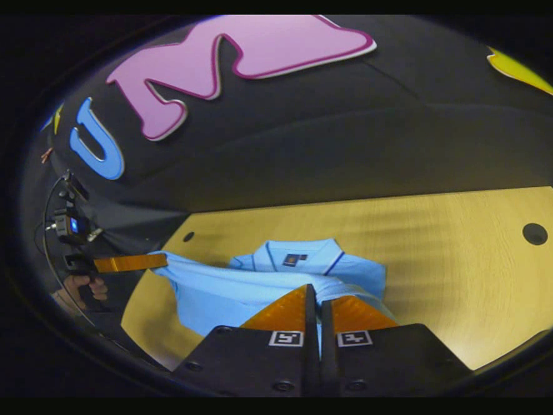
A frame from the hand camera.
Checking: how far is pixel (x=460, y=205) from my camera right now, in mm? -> Approx. 260 mm.
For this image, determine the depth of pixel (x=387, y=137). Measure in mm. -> Approx. 225 mm.
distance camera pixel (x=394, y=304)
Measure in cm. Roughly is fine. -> Approx. 21 cm.
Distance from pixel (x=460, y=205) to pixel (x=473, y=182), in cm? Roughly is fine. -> Approx. 6 cm.
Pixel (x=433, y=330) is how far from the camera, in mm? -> Approx. 146 mm.
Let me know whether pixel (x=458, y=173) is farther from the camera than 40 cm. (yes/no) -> No.
